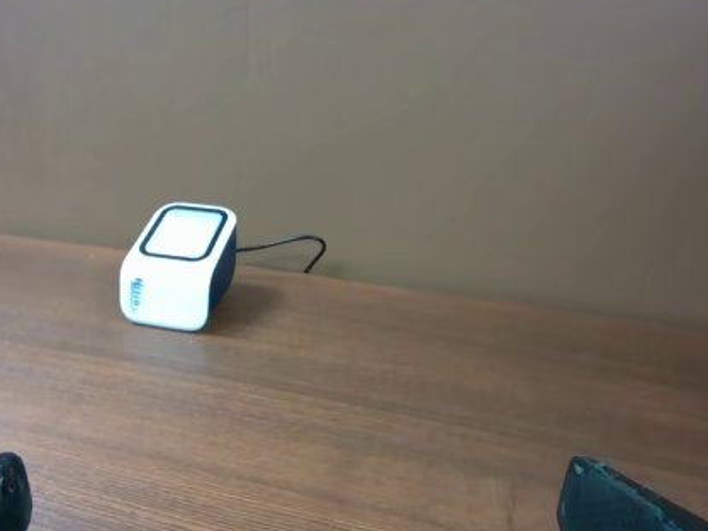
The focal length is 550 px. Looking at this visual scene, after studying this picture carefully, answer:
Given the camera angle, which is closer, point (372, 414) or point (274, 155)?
point (372, 414)

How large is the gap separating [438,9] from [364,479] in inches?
17.23

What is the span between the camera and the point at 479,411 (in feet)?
1.426

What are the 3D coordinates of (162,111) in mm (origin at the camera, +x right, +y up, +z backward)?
(-222, 178, -620)

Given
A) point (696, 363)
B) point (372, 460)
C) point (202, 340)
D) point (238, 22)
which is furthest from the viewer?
point (238, 22)

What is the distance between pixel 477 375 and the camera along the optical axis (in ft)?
1.586

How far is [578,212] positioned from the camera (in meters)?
0.600

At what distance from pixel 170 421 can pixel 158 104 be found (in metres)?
0.389

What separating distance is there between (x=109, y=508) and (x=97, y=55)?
1.665 feet

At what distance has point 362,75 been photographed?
579mm

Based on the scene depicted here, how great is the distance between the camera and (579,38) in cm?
54.3

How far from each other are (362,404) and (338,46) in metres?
0.363

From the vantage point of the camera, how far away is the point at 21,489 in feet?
0.284

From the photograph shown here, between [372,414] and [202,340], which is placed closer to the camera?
[372,414]

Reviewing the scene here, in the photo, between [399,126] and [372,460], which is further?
[399,126]

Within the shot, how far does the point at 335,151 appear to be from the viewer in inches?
24.04

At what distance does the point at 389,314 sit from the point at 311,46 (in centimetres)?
28.9

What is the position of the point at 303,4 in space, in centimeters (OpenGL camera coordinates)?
(-5.3, 26.5, -56.1)

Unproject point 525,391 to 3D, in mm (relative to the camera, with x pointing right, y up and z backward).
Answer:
(140, -104, -468)

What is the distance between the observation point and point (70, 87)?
0.622m

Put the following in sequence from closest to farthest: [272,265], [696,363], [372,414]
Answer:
[372,414] → [696,363] → [272,265]

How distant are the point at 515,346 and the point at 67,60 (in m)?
0.582

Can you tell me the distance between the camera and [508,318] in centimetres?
59.0
